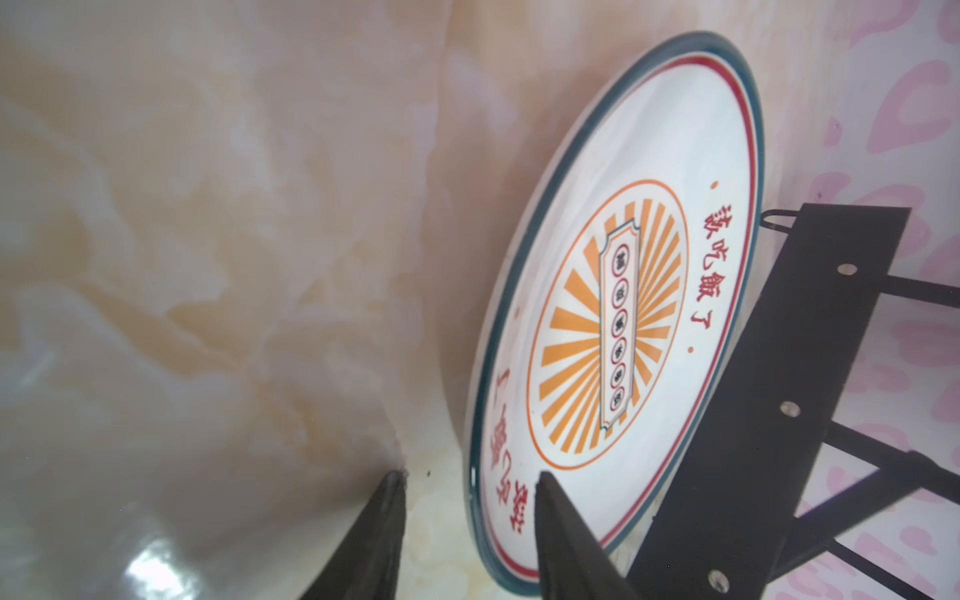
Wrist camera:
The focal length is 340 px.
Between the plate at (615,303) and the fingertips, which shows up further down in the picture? the fingertips
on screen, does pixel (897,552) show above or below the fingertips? below
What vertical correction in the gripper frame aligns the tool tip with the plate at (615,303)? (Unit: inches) 0.9 up
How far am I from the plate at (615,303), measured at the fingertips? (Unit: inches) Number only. 3.6
